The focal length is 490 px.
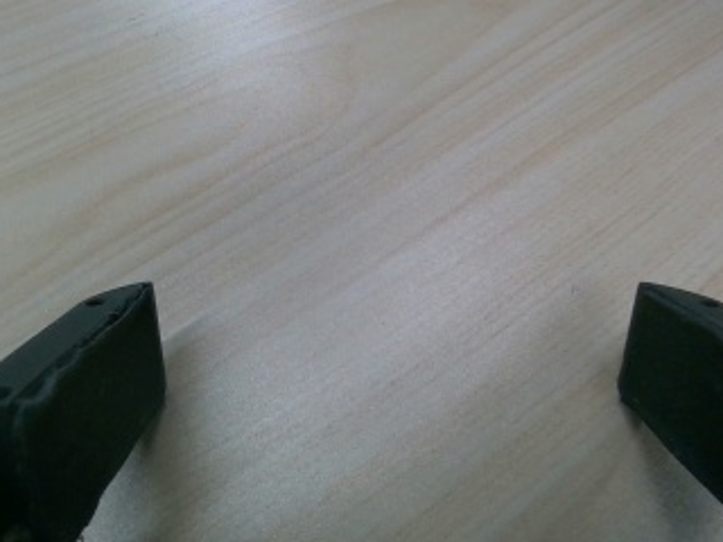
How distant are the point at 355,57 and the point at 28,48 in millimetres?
100

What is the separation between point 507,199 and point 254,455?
0.276 ft

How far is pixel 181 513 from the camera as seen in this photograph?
9.0cm

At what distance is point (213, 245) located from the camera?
0.116 m

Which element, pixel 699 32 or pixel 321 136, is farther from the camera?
pixel 699 32

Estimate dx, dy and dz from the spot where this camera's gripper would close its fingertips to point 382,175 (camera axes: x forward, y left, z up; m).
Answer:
(0.013, -0.001, 0.032)

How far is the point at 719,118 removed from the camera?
0.139 m

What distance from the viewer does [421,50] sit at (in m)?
0.148

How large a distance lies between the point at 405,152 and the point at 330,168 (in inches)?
0.80

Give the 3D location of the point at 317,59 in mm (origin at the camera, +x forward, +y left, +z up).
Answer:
(145, 13, 63)

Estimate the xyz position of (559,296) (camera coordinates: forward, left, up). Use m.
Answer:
(0.113, -0.045, -0.006)

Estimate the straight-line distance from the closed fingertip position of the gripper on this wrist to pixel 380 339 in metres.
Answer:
0.010

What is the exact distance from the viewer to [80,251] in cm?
11.3

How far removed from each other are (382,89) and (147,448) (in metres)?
0.109

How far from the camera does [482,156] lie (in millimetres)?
130

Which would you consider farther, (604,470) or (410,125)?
(410,125)

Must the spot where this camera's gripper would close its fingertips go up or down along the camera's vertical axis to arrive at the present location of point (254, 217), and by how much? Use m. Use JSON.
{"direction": "up", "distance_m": 0.021}

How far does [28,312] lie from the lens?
10.6cm

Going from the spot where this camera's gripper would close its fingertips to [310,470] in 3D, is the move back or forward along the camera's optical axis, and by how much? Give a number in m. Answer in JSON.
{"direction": "back", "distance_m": 0.020}

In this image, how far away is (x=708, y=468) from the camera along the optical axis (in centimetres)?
7.3

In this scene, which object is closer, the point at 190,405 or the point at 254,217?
the point at 190,405

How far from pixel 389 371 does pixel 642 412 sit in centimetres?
4.8

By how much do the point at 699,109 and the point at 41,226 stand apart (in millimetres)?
178

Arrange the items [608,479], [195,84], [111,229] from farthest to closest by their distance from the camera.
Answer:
[195,84], [111,229], [608,479]

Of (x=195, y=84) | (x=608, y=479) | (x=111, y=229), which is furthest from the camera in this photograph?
(x=195, y=84)

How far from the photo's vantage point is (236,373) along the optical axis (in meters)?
0.102

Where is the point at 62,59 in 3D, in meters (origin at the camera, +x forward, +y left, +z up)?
(0.142, 0.090, 0.063)
